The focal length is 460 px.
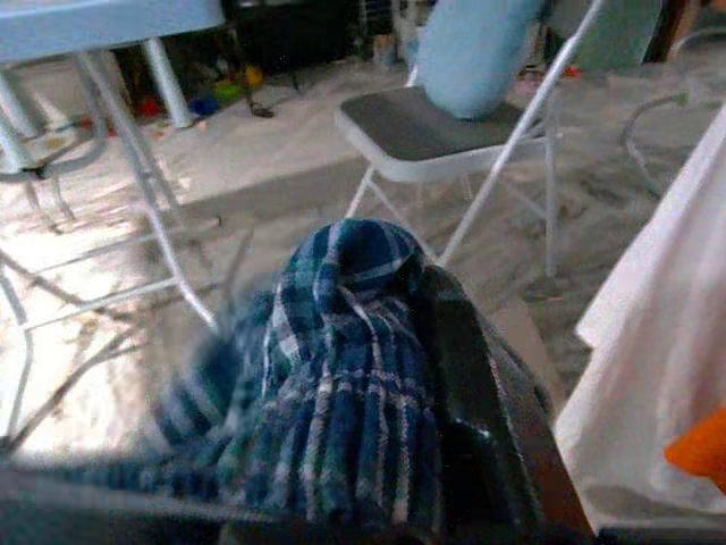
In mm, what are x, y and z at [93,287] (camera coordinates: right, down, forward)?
(-737, 57, 1263)

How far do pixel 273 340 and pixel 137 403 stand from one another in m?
1.04

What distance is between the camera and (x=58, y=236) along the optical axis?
147.6 centimetres

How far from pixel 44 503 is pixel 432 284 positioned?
2.53 inches

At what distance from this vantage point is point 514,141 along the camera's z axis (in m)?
0.82

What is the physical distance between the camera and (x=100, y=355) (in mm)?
1077

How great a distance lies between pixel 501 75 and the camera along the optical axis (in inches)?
33.29

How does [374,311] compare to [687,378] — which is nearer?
[374,311]

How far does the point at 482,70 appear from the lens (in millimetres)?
859

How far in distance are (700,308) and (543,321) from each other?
0.57 metres

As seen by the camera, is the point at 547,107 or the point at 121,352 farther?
the point at 121,352

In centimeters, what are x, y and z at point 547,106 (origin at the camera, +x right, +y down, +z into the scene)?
(32.8, -28.4, 81.4)

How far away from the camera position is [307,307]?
0.08 meters

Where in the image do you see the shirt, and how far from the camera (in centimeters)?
(339, 374), 6.6 centimeters

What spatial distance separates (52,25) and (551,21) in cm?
75.3

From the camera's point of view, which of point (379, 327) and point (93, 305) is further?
point (93, 305)

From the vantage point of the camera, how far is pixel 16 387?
0.94m

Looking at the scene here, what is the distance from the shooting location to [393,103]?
1.02 m
